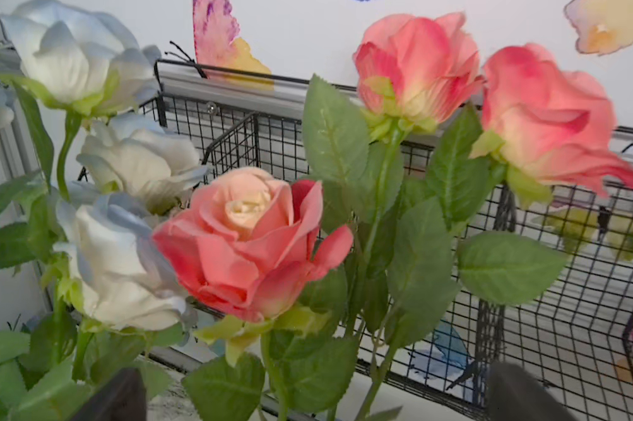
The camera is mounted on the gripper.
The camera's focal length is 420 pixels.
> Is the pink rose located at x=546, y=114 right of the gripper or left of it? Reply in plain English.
From the hand's current position, the pink rose located at x=546, y=114 is to the right.
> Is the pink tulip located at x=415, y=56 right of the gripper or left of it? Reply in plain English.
From the hand's current position, the pink tulip located at x=415, y=56 is to the right.
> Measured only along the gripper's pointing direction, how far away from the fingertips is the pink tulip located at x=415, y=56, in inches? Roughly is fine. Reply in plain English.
Projected onto the approach axis, the distance from the fingertips to the pink tulip located at x=415, y=56 comes to 6 in.
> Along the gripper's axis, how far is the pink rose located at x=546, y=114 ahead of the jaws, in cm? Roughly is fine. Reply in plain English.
The remaining forward travel before the fingers are even with the pink rose located at x=546, y=114 is 12 cm.
